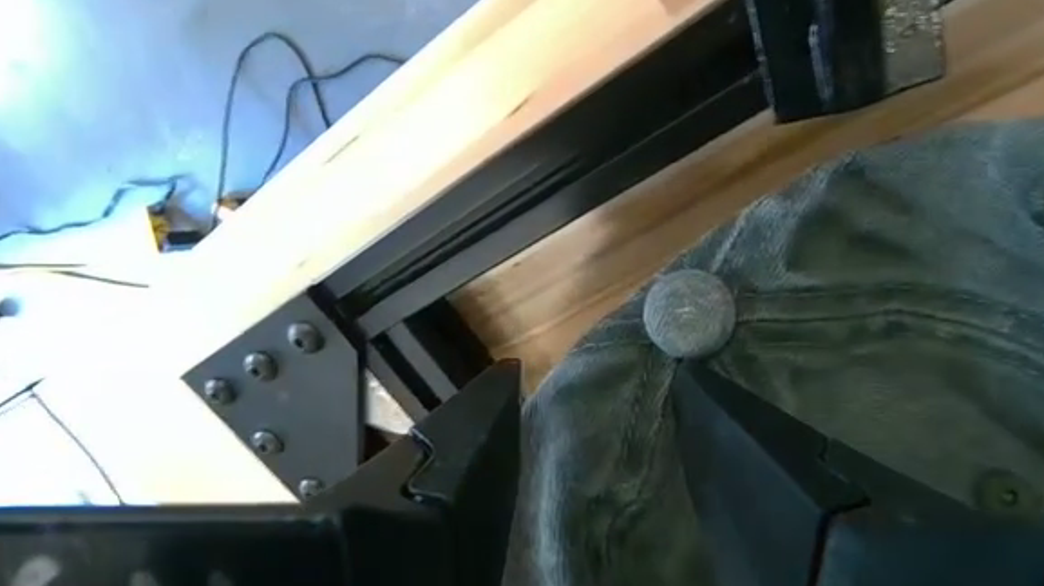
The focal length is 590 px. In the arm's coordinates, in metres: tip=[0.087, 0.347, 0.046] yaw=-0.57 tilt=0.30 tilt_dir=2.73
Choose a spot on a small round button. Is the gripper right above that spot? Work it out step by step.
Small round button: at (688, 310)
Spot straight below the gripper: (612, 392)
Error right in the picture: about 0.013 m
Error up in the picture: about 0.017 m
Picture right, in the arm's axes = (cos(yaw), sin(yaw)) = (cos(-0.57), sin(-0.57)) = (0.842, -0.540)
Picture up, in the arm's axes = (-sin(yaw), cos(yaw)) = (0.540, 0.842)
Move = error right * picture right + error up * picture up = 0.013 * (0.842, -0.540) + 0.017 * (0.540, 0.842) = (0.020, 0.007) m
Target = tip + move = (0.087, 0.347) + (0.020, 0.007) = (0.107, 0.354) m
Length of the move = sqrt(0.020^2 + 0.007^2) = 0.021 m
Lined up (within 0.02 m)? 0.021 >= 0.02, so no
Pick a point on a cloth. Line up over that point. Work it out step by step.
Cloth: at (921, 315)
Spot straight below the gripper: (612, 392)
Error right in the picture: about 0.052 m
Error up in the picture: about 0.015 m
Picture right, in the arm's axes = (cos(yaw), sin(yaw)) = (cos(-0.57), sin(-0.57)) = (0.842, -0.540)
Picture up, in the arm's axes = (-sin(yaw), cos(yaw)) = (0.540, 0.842)
Move = error right * picture right + error up * picture up = 0.052 * (0.842, -0.540) + 0.015 * (0.540, 0.842) = (0.052, -0.015) m
Target = tip + move = (0.087, 0.347) + (0.052, -0.015) = (0.139, 0.332) m
Length of the move = sqrt(0.052^2 + (-0.015)^2) = 0.054 m
Lined up before the move (within 0.02 m)? 0.054 >= 0.02, so no
